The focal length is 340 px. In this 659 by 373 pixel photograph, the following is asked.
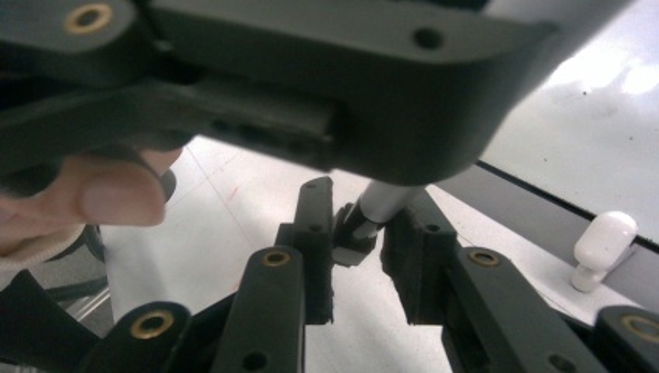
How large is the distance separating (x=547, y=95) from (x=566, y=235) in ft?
0.217

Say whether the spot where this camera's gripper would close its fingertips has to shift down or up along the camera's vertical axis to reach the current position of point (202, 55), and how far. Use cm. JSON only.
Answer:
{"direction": "up", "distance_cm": 2.3}

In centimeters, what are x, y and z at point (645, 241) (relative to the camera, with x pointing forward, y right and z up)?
(11.9, 11.3, -2.0)

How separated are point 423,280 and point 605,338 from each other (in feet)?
0.124

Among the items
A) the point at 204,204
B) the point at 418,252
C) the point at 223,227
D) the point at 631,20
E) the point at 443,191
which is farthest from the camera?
the point at 204,204

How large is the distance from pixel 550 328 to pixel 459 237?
4.71 inches

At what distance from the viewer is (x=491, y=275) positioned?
0.076 meters

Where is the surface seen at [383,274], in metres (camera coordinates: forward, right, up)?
(0.182, 0.029, -0.047)

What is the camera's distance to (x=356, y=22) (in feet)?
0.124

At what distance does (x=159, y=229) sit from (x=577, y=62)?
0.290 m

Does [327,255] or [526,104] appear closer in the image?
[327,255]

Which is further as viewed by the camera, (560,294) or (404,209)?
(560,294)

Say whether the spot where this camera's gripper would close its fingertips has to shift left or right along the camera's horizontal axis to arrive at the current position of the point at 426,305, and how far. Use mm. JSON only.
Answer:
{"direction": "right", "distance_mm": 18}

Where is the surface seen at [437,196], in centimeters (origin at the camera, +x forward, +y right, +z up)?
(19.7, 6.3, -0.6)

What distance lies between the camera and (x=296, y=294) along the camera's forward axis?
0.231 feet

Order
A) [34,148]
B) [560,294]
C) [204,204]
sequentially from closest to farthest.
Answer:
[34,148] < [560,294] < [204,204]

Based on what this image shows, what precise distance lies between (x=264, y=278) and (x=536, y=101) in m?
0.138

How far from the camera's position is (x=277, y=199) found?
0.245 metres

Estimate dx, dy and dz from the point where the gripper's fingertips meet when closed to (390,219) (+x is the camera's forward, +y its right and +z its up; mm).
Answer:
(-6, 11, -4)

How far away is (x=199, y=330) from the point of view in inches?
2.80

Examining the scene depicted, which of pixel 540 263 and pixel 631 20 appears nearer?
pixel 631 20

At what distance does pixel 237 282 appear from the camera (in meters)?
0.215

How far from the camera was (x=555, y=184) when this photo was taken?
0.457 feet

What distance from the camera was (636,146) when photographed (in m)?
0.121

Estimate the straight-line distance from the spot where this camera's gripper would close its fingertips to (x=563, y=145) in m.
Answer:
0.094

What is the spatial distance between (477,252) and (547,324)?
0.95 inches

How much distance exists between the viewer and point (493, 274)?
76 mm
